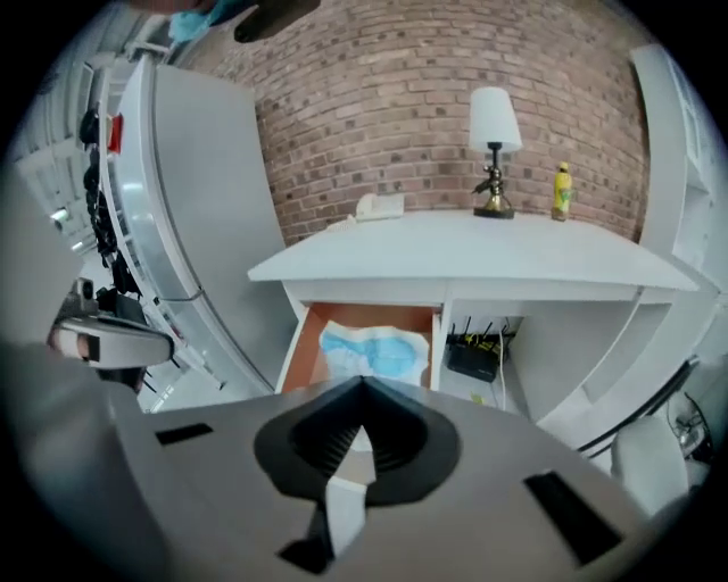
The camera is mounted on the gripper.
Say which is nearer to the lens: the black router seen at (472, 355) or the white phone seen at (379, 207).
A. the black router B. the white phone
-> B. the white phone
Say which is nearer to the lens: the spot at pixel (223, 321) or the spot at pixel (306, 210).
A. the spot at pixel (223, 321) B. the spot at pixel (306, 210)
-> A. the spot at pixel (223, 321)
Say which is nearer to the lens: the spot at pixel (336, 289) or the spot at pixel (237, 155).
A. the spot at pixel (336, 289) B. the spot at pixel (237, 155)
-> A. the spot at pixel (336, 289)
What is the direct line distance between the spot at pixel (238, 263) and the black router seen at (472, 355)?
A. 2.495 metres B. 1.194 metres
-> B. 1.194 metres
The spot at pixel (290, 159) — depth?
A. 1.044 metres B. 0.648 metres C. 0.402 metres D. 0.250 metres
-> B. 0.648 metres
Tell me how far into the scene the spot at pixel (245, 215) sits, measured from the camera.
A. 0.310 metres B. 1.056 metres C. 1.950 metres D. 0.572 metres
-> D. 0.572 metres
